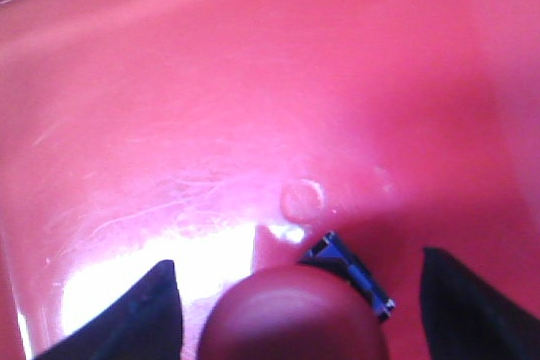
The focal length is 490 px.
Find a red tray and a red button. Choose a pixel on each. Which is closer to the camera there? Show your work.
Red tray: at (280, 80), depth ≈ 17.8 cm
Red button: at (294, 334), depth ≈ 9.2 cm
Comparison: 9.2 < 17.8
Closer to the camera: red button
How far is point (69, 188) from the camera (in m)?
0.183
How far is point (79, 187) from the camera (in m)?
0.183
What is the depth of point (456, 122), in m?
0.169
